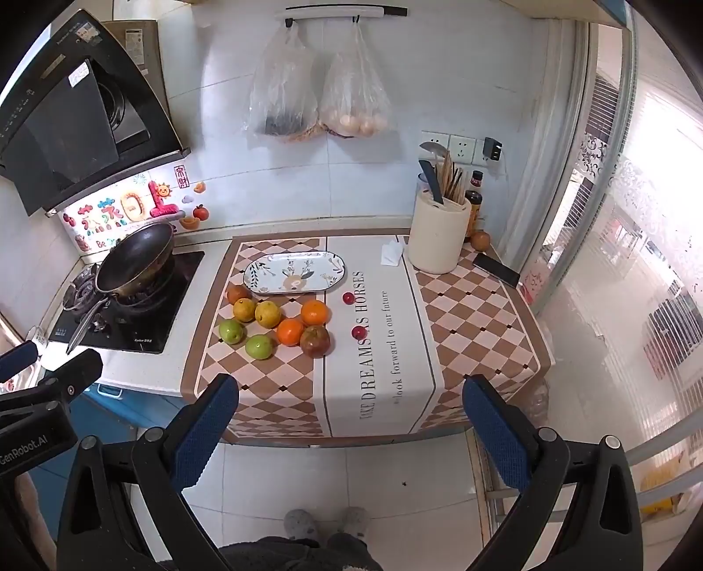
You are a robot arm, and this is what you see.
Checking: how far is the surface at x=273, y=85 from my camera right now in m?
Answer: 0.443
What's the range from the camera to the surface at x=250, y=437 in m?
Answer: 0.690
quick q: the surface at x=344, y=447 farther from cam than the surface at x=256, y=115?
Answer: Yes
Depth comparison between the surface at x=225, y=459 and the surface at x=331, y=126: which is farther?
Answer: surface at x=225, y=459
